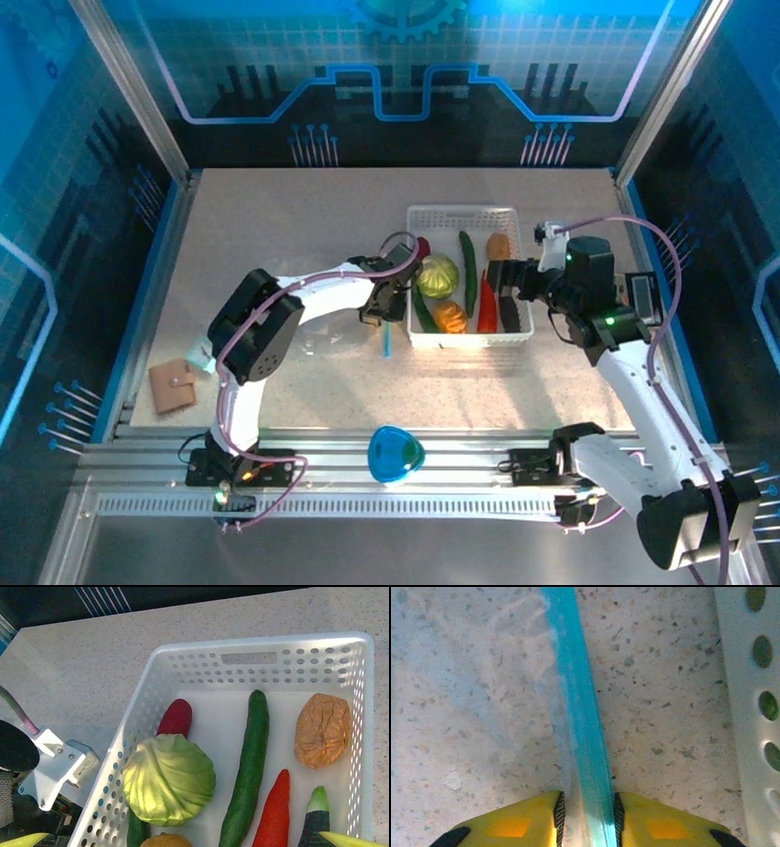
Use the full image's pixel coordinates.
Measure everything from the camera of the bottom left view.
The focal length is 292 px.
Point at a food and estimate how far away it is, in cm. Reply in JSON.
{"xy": [168, 778], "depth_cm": 28.4}
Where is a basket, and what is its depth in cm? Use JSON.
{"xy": [259, 650], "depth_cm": 34.1}
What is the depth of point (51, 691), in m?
0.587
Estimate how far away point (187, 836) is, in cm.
33.1
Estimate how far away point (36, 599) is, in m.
0.702
